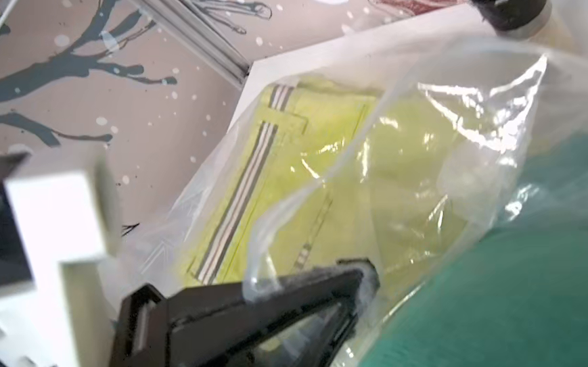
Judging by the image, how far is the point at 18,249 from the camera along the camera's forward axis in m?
0.15

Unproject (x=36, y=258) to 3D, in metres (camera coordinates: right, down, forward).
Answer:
(-0.073, 0.021, 0.149)

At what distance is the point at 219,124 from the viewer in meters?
0.91

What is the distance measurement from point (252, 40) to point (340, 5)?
21.0cm

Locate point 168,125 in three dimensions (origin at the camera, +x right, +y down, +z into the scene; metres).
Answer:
(-0.204, -0.091, 0.842)

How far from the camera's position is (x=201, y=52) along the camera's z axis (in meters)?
0.87

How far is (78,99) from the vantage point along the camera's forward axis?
0.75 m

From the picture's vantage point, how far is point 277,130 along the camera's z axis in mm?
427

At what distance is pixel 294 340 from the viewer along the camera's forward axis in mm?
197

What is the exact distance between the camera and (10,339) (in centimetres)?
16.4

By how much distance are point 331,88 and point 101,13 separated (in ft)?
1.65

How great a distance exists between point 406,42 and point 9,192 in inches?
20.97

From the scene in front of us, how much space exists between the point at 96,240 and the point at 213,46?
30.26 inches

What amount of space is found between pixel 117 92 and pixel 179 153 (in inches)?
5.19

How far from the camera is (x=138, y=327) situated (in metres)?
0.20

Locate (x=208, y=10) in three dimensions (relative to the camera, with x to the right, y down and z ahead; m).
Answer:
(-0.135, -0.273, 0.826)

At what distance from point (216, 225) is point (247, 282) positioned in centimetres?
26.3

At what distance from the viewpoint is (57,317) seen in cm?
15.4
